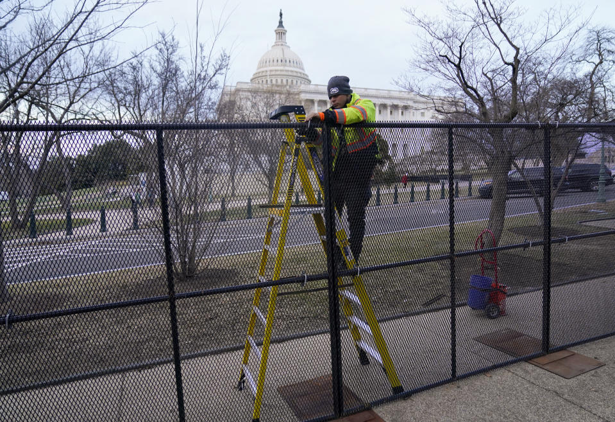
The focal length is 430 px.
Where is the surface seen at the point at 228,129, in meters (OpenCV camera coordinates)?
(-0.52, -0.54, 2.81)

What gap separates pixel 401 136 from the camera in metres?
3.31

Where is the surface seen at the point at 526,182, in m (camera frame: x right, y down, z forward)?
(2.21, -0.28, 4.31)

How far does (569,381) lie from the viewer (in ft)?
11.8

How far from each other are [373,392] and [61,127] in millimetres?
2902

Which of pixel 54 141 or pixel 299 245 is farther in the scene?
pixel 299 245

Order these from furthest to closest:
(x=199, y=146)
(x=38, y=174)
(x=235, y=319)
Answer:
1. (x=235, y=319)
2. (x=199, y=146)
3. (x=38, y=174)

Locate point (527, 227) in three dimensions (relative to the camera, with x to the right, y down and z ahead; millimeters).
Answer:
(2204, 167, 4281)

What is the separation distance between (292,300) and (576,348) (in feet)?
10.7

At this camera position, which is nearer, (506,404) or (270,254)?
(506,404)

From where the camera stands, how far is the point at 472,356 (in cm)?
398

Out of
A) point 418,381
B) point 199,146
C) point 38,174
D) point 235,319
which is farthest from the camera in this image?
point 235,319

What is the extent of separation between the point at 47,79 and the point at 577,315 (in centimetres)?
882

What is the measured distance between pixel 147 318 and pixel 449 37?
676cm

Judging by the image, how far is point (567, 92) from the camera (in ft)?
26.2

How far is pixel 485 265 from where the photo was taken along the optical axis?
505cm

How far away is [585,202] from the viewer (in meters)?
4.52

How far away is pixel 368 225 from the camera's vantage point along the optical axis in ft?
11.1

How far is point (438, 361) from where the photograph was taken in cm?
381

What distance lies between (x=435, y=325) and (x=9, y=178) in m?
3.79

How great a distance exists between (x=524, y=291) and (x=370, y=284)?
182 centimetres

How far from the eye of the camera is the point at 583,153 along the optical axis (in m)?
4.73

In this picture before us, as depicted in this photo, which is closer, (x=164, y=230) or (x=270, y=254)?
(x=164, y=230)
